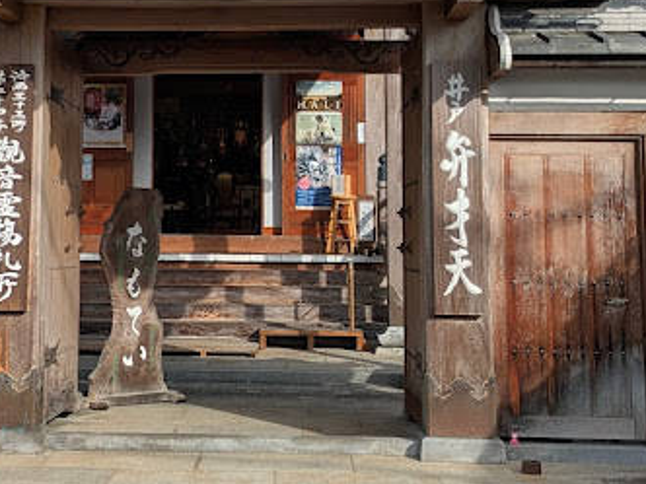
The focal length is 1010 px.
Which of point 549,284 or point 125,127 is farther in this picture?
point 125,127

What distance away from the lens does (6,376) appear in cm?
693

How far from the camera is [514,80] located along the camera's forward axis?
7.17 metres

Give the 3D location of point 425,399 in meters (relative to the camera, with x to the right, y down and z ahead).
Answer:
(0.67, 1.04, 7.10)

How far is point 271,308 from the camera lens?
13594 mm

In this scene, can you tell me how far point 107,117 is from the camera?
1471 centimetres

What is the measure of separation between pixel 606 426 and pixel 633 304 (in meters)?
0.85

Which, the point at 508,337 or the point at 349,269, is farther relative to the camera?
the point at 349,269

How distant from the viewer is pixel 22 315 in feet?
22.8

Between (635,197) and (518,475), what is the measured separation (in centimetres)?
208

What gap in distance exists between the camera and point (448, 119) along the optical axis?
7025 millimetres

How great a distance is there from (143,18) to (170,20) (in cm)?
20

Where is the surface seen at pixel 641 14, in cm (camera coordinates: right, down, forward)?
(220, -159, 716)

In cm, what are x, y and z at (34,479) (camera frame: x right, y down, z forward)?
(-177, 144, 624)

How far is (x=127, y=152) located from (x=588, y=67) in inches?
352

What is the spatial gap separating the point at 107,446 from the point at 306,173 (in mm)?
7990

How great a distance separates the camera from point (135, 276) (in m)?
9.08

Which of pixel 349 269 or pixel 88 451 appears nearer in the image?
pixel 88 451

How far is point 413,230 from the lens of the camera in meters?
8.06

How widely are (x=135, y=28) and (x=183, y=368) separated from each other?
178 inches

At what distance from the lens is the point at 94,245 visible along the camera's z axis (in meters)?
14.5
